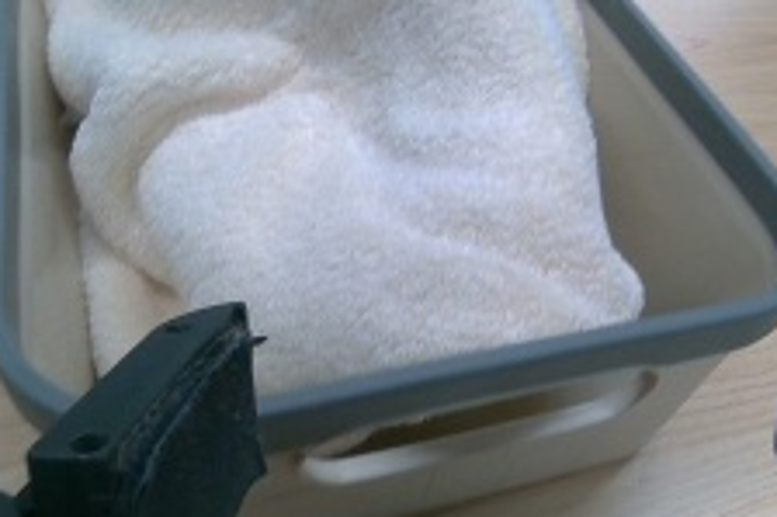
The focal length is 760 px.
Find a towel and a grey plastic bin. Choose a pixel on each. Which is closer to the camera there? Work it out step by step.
Towel: at (320, 64), depth ~ 21.1 cm
Grey plastic bin: at (411, 463), depth ~ 17.7 cm
Compare the depths: 17.7 < 21.1
Closer: grey plastic bin
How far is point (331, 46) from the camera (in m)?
0.208
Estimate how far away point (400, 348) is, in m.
0.162
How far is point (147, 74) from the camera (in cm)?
19.8
